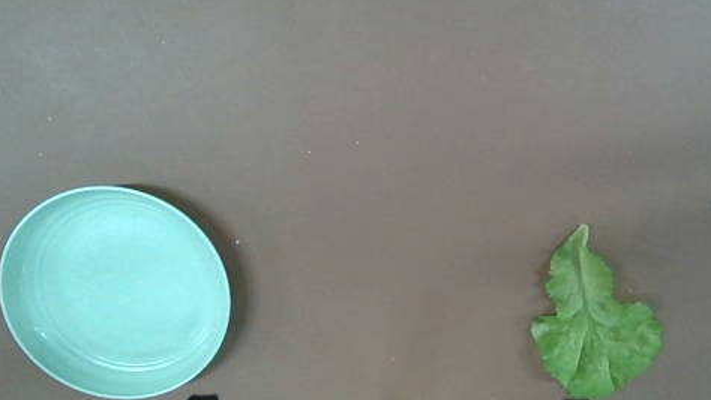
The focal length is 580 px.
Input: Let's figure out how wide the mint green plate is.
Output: 0.199 m
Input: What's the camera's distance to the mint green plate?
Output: 0.526 m
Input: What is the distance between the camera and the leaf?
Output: 0.551 m
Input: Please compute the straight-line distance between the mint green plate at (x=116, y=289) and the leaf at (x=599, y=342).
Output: 0.451 m
